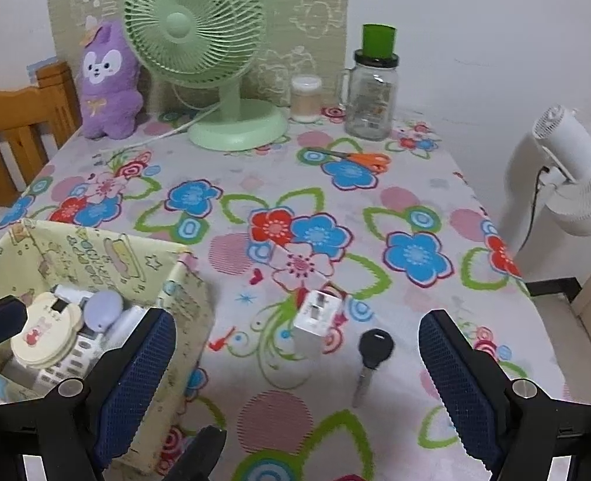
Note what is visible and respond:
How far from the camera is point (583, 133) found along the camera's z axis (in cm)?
52.0

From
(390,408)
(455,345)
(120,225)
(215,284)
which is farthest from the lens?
(120,225)

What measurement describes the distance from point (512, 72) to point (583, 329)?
1.099 m

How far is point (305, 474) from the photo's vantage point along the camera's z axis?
0.225 meters

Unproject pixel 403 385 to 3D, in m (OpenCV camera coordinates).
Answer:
(0.090, 0.123, 0.277)

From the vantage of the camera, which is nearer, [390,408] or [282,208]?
[390,408]

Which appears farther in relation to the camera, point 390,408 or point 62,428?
point 390,408

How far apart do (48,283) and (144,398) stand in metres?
0.315

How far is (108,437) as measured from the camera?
0.208ft

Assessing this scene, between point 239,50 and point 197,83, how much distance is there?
9.2cm

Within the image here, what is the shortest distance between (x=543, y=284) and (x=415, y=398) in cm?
122.7

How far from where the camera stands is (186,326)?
0.256 metres

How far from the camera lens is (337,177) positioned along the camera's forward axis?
1.614ft

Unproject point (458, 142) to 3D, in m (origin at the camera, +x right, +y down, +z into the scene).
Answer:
(0.370, -0.216, 0.733)

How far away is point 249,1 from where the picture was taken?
0.360 m

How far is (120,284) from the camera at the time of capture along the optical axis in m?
0.294

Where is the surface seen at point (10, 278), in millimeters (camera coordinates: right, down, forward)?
(-271, 41, 263)

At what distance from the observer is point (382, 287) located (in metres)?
0.354

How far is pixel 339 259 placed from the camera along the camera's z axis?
0.382 meters

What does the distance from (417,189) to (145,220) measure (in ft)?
1.192

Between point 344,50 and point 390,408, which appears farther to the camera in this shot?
point 344,50

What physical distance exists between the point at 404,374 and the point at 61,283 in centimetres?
35.1

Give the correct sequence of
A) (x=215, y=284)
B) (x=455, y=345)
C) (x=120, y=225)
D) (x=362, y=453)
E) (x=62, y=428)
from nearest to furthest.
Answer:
(x=62, y=428), (x=455, y=345), (x=362, y=453), (x=215, y=284), (x=120, y=225)
